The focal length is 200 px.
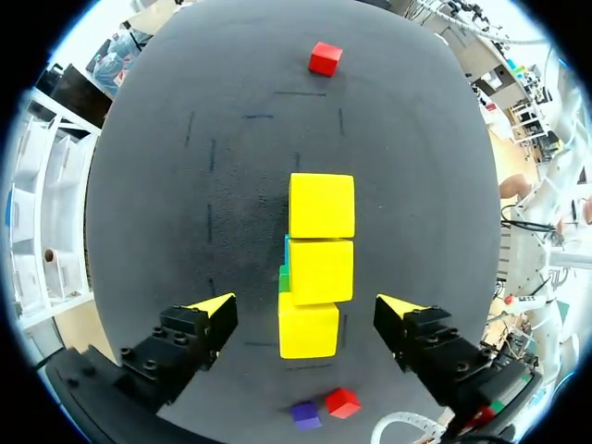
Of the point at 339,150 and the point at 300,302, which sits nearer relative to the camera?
the point at 300,302

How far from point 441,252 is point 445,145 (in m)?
0.149

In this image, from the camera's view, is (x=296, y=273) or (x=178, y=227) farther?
(x=178, y=227)

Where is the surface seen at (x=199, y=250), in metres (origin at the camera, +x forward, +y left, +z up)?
(0.165, 0.100, -0.023)

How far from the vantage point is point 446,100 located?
212 mm

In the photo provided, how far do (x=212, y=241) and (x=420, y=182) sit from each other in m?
0.234

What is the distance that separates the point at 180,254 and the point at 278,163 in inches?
5.18

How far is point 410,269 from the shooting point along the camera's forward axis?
0.193 metres

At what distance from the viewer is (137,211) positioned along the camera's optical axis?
0.154 meters

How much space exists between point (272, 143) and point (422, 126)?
0.197 metres

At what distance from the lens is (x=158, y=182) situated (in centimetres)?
15.9

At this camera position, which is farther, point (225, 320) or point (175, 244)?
point (175, 244)

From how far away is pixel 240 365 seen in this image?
0.550 feet

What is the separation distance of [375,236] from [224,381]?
9.65 inches

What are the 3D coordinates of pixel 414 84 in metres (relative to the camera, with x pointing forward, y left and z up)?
(0.202, -0.167, 0.216)

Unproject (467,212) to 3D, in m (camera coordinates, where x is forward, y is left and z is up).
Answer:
(0.209, -0.235, 0.020)

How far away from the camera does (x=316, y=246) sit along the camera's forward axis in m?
0.089

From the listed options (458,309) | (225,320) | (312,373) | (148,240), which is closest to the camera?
(225,320)

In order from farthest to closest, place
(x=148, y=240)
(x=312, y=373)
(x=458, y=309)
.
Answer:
(x=458, y=309)
(x=312, y=373)
(x=148, y=240)

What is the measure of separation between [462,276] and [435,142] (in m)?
0.191

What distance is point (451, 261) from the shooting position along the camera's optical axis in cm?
20.3

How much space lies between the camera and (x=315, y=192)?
0.295 ft

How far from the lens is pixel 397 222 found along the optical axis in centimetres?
19.1
